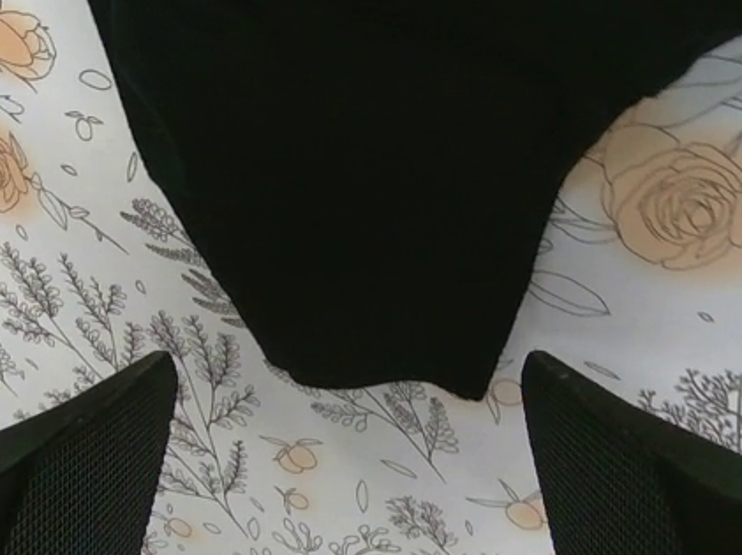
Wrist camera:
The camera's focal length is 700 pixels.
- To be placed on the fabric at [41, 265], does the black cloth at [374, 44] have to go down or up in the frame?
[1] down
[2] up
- [1]
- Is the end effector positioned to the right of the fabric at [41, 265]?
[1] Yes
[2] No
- [1]
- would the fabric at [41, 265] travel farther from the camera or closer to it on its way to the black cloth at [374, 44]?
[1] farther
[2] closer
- [2]
